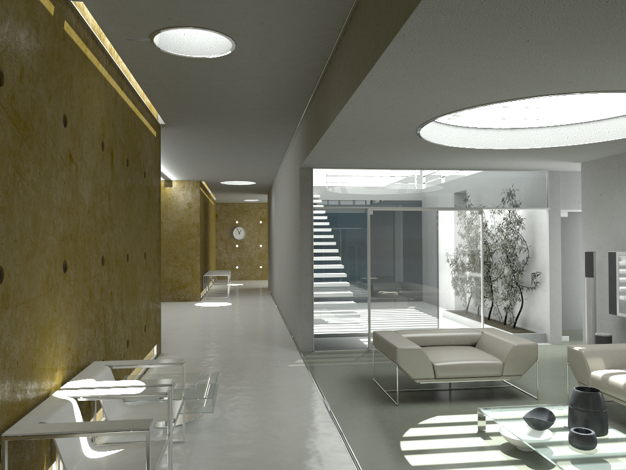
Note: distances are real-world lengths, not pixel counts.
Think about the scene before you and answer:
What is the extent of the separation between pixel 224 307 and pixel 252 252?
9559 millimetres

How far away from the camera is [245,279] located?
22.8 meters

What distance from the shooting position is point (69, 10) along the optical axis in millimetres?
3829

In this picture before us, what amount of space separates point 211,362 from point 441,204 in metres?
4.07

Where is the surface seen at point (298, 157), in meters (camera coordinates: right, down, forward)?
(-0.21, -1.16, 8.11)

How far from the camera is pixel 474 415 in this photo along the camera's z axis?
16.4 feet

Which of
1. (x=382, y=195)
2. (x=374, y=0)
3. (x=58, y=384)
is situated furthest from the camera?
(x=382, y=195)

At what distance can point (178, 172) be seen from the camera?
13.2 m

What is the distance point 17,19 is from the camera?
295 cm

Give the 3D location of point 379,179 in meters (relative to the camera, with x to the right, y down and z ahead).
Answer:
(1.00, -0.83, 8.13)

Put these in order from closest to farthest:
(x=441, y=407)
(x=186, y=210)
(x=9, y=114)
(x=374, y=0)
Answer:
(x=9, y=114) < (x=374, y=0) < (x=441, y=407) < (x=186, y=210)

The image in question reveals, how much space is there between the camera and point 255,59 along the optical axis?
5014 millimetres

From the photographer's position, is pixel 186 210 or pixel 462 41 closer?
pixel 462 41

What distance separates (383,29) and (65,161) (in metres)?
2.30

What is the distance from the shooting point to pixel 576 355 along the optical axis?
5.20 m

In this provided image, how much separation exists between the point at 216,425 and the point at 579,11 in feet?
13.4

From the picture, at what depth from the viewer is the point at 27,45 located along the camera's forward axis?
3.09m

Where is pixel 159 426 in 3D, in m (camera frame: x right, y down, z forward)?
(-1.33, 1.66, 4.71)

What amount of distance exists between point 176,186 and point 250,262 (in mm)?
8540

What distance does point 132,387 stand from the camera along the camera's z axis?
3.58 m

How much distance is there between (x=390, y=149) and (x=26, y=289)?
4440 millimetres

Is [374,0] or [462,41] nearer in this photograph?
[462,41]

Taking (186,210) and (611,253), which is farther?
(186,210)
